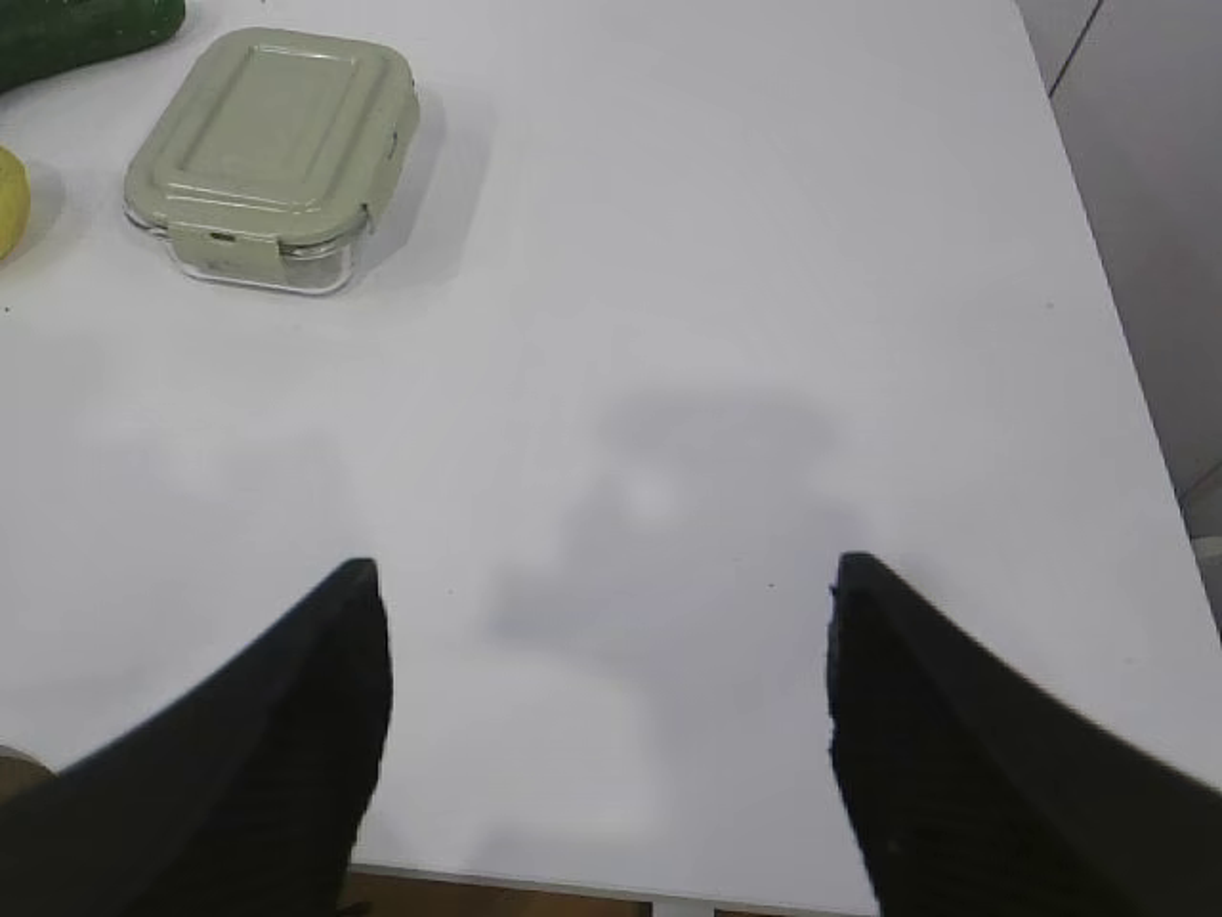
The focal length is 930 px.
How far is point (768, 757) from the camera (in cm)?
33.6
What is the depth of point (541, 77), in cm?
54.7
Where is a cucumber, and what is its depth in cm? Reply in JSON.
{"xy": [84, 33], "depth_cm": 50.6}
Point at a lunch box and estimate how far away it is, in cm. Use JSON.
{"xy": [279, 151], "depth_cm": 40.9}
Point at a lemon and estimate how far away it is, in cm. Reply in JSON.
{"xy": [10, 199], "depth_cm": 41.7}
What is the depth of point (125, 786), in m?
0.071
